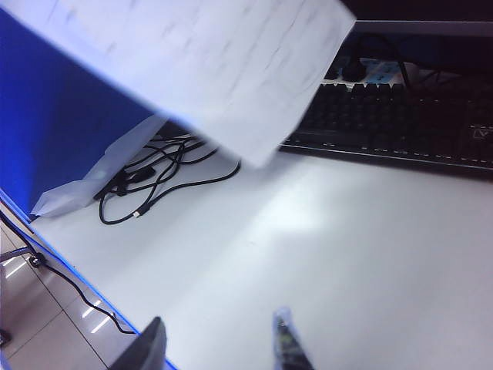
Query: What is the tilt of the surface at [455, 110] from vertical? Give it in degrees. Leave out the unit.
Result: 82
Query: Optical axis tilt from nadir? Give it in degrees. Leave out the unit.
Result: 50
